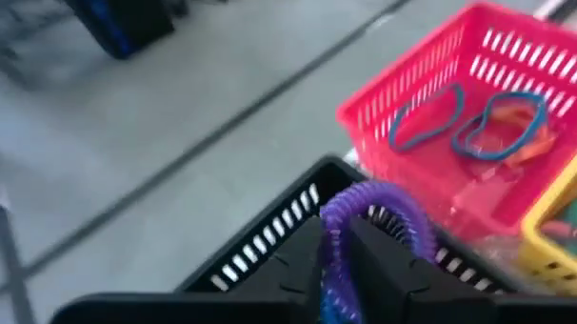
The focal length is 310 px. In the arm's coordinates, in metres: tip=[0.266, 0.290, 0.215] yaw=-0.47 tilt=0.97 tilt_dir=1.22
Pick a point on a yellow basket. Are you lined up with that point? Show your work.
Yellow basket: at (545, 260)
Where the gripper would land if lowered straight down: (335, 228)
Gap right in the image ~ 0.087 m
Gap up in the image ~ -0.002 m
Image right, in the arm's axes = (cos(yaw), sin(yaw)) = (cos(-0.47), sin(-0.47)) = (0.892, -0.453)
Image up, in the arm's axes = (-sin(yaw), cos(yaw)) = (0.453, 0.892)
Move = gap right * image right + gap up * image up = 0.087 * (0.892, -0.453) + (-0.002) * (0.453, 0.892) = (0.077, -0.041) m
New position = tip + move = (0.266, 0.290) + (0.077, -0.041) = (0.343, 0.249) m
Length of the move = sqrt(0.077**2 + (-0.041)**2) = 0.087 m
Lined up (within 0.02 m)? 0.087 >= 0.02, so no
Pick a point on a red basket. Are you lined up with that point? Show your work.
Red basket: at (496, 51)
Where the gripper would land if lowered straight down: (335, 228)
Gap right in the image ~ 0.126 m
Gap up in the image ~ 0.164 m
Image right, in the arm's axes = (cos(yaw), sin(yaw)) = (cos(-0.47), sin(-0.47)) = (0.892, -0.453)
Image up, in the arm's axes = (-sin(yaw), cos(yaw)) = (0.453, 0.892)
Move = gap right * image right + gap up * image up = 0.126 * (0.892, -0.453) + 0.164 * (0.453, 0.892) = (0.187, 0.089) m
New position = tip + move = (0.266, 0.290) + (0.187, 0.089) = (0.453, 0.379) m
Length of the move = sqrt(0.187**2 + 0.089**2) = 0.207 m
Lined up (within 0.02 m)? 0.207 >= 0.02, so no
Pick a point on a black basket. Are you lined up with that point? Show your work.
Black basket: at (233, 263)
Where the gripper would land if lowered straight down: (335, 228)
Gap right in the image ~ -0.058 m
Gap up in the image ~ 0.006 m, ignoring height (the point only appears below the landing spot because of the viewpoint)
Image right, in the arm's axes = (cos(yaw), sin(yaw)) = (cos(-0.47), sin(-0.47)) = (0.892, -0.453)
Image up, in the arm's axes = (-sin(yaw), cos(yaw)) = (0.453, 0.892)
Move = gap right * image right + gap up * image up = -0.058 * (0.892, -0.453) + 0.006 * (0.453, 0.892) = (-0.049, 0.032) m
New position = tip + move = (0.266, 0.290) + (-0.049, 0.032) = (0.217, 0.322) m
Length of the move = sqrt((-0.049)**2 + 0.032**2) = 0.059 m
Lined up (within 0.02 m)? 0.059 >= 0.02, so no
